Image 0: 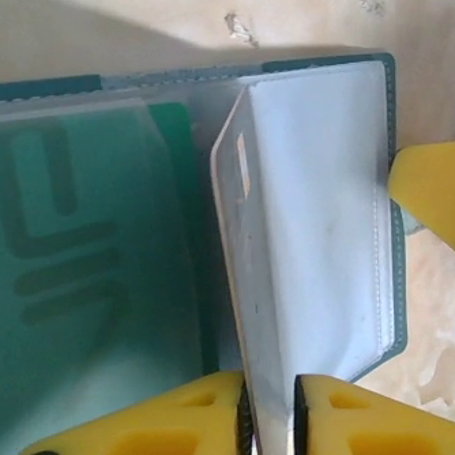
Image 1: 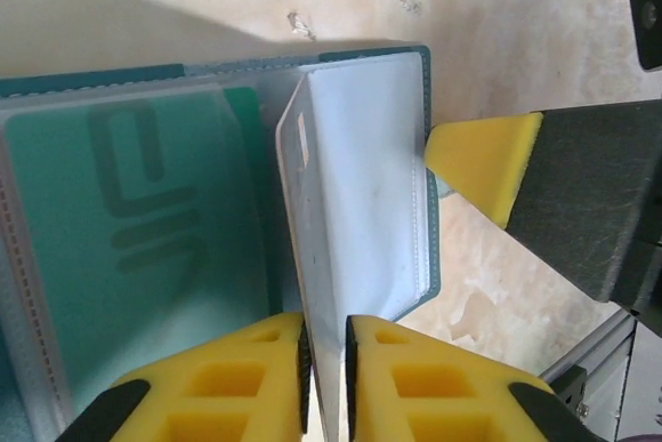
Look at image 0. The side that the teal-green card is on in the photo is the left.
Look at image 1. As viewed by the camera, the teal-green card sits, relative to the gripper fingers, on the left.
